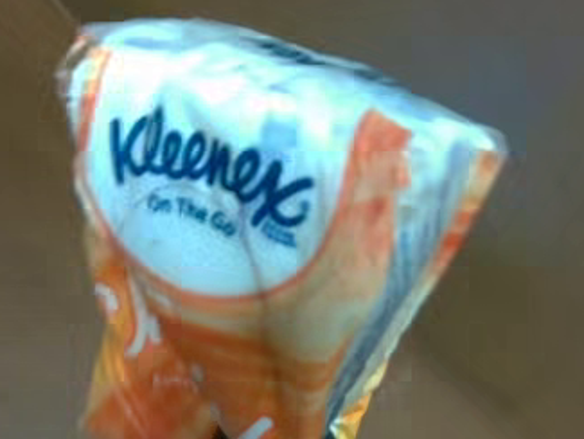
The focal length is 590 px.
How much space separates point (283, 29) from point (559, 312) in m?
0.255

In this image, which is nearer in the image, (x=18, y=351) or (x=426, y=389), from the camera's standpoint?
(x=18, y=351)

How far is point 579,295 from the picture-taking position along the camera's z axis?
0.345m

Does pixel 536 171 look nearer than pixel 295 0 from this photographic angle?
Yes

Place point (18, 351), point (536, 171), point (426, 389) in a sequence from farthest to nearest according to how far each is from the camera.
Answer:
1. point (426, 389)
2. point (18, 351)
3. point (536, 171)

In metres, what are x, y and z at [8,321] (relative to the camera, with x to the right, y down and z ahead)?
(-0.181, 0.065, 0.368)

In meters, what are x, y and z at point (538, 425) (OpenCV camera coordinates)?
(0.181, 0.151, 0.420)

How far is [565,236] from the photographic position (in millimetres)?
332

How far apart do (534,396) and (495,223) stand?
0.140 meters

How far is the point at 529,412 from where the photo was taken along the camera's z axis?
0.418 m

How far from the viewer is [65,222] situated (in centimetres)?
42.0

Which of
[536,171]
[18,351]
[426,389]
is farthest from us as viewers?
[426,389]

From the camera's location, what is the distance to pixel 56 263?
40.0 centimetres

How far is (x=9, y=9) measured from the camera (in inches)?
20.08

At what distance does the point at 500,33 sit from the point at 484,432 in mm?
303

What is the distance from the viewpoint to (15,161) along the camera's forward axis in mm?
433

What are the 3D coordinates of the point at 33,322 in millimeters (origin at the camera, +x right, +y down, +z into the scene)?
(-167, 67, 373)

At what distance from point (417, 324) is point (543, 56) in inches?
9.00

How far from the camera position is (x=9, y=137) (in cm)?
44.1

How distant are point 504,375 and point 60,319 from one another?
31.1 cm

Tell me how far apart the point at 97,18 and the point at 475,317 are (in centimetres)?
40.6

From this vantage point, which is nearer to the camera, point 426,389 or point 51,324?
point 51,324

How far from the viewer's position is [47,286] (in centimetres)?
38.9
